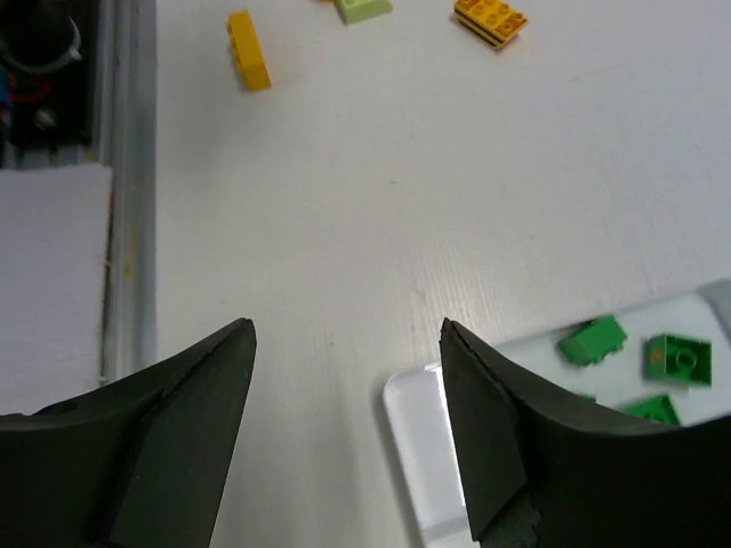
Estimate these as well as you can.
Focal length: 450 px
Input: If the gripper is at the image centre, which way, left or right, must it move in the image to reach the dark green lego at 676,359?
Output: Right.
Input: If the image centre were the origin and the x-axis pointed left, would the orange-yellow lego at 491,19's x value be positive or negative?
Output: Negative.
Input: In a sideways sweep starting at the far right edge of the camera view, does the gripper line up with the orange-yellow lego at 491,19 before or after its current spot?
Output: Before.
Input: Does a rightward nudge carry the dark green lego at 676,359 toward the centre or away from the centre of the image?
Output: Away from the centre.
